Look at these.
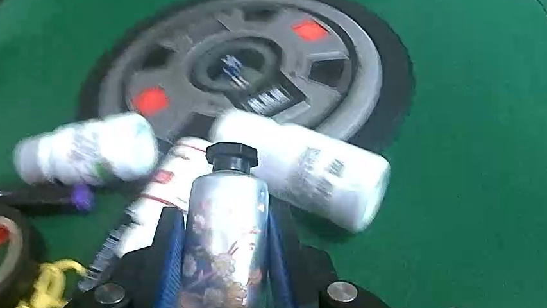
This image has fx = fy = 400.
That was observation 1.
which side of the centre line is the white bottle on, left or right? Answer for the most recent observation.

left

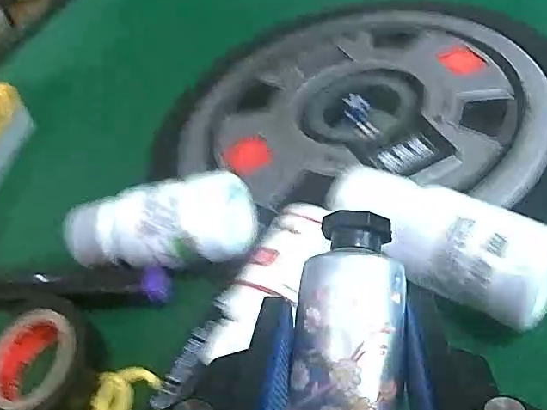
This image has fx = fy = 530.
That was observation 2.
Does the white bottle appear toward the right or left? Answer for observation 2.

left

